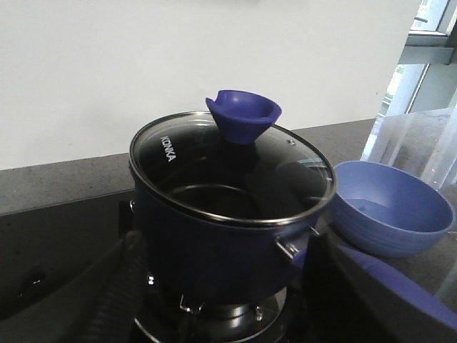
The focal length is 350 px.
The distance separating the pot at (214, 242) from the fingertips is 11.6 cm.
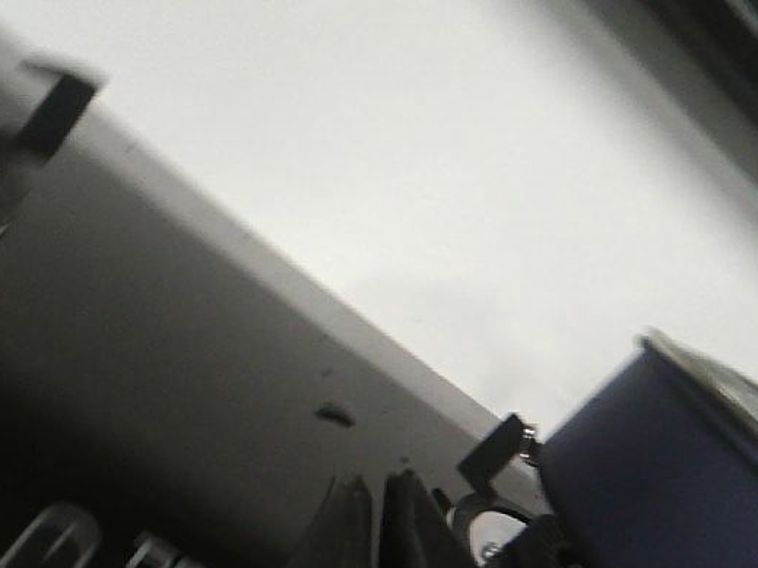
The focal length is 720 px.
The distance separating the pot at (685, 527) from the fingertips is 21.6 cm.
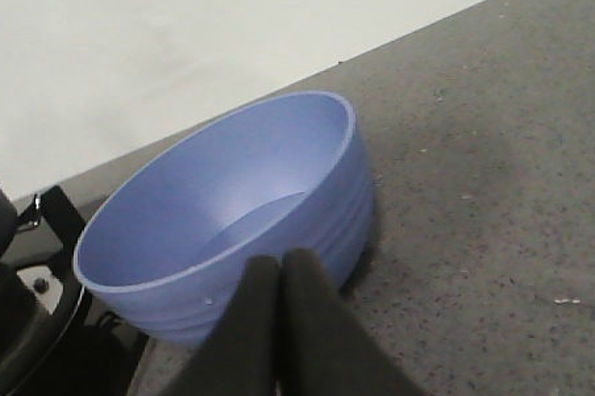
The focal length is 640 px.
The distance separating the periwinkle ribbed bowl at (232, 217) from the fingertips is 25.7 cm.
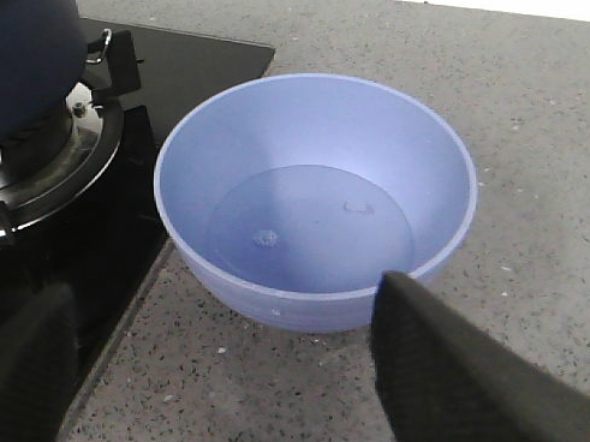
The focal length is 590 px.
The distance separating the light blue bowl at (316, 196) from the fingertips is 22.4 cm.
